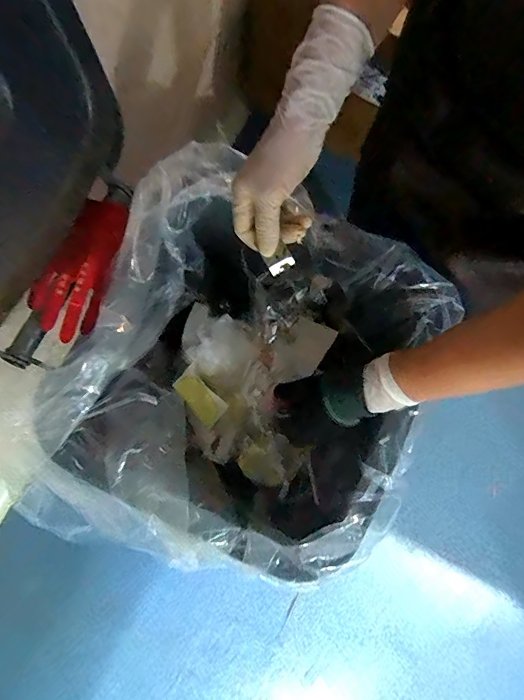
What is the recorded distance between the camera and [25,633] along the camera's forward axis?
0.91 metres

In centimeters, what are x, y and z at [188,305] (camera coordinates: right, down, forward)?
(-11.4, -6.9, 62.9)

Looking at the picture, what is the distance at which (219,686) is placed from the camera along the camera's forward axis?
0.88 metres

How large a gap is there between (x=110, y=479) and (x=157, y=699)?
0.72 m

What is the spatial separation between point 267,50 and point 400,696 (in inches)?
61.69

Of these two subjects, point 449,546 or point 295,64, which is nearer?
point 295,64

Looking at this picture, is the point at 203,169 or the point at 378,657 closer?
the point at 203,169

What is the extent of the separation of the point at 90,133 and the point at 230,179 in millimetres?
169

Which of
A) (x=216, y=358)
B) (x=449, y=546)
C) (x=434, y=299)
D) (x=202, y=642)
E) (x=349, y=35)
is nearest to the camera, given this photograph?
(x=349, y=35)

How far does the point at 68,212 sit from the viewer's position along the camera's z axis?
48.4cm

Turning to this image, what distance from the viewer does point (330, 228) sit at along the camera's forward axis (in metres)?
0.53

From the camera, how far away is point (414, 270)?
0.52 m

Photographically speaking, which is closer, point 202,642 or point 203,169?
point 203,169

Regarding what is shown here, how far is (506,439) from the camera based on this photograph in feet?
3.51

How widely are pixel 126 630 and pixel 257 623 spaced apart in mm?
289

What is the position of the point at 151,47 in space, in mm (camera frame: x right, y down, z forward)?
(-179, -491, 664)

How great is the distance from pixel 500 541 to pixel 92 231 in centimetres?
111.7

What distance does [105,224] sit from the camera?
50.7cm

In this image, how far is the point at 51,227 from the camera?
47.4 cm

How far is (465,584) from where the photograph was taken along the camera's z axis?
0.98 m

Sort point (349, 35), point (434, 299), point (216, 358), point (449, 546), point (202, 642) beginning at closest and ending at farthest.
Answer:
1. point (349, 35)
2. point (434, 299)
3. point (216, 358)
4. point (202, 642)
5. point (449, 546)

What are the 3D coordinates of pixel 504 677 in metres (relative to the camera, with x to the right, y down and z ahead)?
(0.552, 0.744, 0.929)

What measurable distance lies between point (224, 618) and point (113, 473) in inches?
24.79
